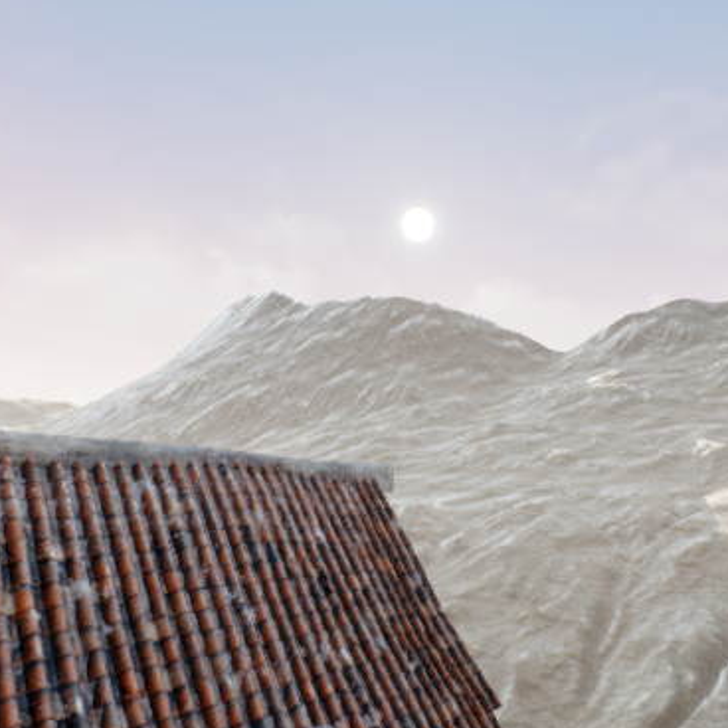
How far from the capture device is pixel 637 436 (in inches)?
2521

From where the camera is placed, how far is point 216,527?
21.2ft

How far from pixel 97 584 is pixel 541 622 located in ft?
108

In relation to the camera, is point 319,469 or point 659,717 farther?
point 659,717

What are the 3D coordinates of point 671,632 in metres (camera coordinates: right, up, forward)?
(15.45, -13.47, 30.39)

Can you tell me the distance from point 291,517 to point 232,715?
2.46 meters

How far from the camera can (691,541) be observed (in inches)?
1509

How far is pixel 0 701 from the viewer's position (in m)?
4.27

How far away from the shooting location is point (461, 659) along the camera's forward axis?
24.5 ft

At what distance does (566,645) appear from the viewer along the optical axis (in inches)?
1217

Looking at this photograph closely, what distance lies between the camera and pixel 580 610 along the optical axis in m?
33.6

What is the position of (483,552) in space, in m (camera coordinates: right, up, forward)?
(8.00, -12.45, 40.89)

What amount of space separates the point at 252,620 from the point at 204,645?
1.94 ft

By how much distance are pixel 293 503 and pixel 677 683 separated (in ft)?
90.2

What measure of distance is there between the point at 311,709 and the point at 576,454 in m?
59.5

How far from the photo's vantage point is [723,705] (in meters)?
24.9

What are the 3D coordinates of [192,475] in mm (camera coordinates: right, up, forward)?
(-1735, -1178, 6787)

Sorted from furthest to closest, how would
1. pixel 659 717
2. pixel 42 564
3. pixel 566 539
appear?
pixel 566 539
pixel 659 717
pixel 42 564

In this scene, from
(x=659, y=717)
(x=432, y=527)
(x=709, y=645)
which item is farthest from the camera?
(x=432, y=527)

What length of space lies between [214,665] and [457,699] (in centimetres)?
301

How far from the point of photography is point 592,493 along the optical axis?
163ft

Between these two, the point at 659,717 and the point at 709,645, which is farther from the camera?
the point at 709,645

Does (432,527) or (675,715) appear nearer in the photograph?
(675,715)
